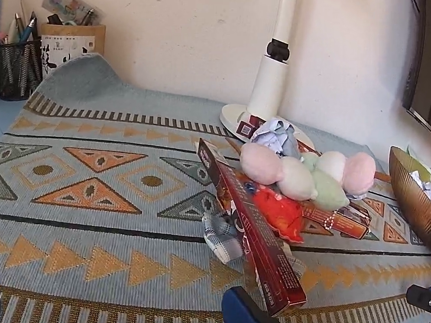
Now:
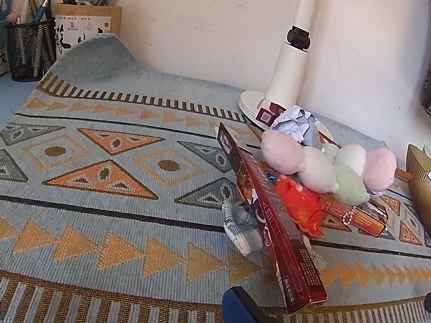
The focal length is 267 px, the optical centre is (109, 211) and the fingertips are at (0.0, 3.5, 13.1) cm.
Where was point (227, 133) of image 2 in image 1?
[206, 148]
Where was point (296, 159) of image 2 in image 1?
[274, 169]
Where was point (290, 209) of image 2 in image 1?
[269, 218]
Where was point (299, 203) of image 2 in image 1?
[278, 211]
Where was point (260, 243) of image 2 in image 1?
[239, 251]
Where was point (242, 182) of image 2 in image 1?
[222, 194]
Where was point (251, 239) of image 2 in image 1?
[231, 248]
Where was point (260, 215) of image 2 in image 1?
[239, 224]
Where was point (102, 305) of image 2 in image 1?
[90, 315]
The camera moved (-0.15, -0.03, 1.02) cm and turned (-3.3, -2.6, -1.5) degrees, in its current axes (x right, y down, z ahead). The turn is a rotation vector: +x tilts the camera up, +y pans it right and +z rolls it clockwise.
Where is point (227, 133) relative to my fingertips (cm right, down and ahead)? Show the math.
Same point in image 1: (206, 148)
Lens distortion: too large to triangulate
Depth: about 19.2 cm
Right of the camera: about 9.4 cm
Down from the camera: about -6.2 cm
Offset = (right, down, depth) - fingertips = (9.4, -6.2, 19.2) - (0.0, 3.5, 13.1) = (9.4, -9.7, 6.1) cm
Between the fingers? no
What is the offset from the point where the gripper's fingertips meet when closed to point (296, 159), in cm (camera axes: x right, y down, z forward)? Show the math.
Same point in image 1: (274, 169)
Lens distortion: too large to triangulate
Depth: about 16.9 cm
Right of the camera: about 14.8 cm
Down from the camera: about -4.1 cm
Offset = (right, down, depth) - fingertips = (14.8, -4.1, 16.9) - (0.0, 3.5, 13.1) = (14.8, -7.6, 3.8) cm
Between the fingers? no
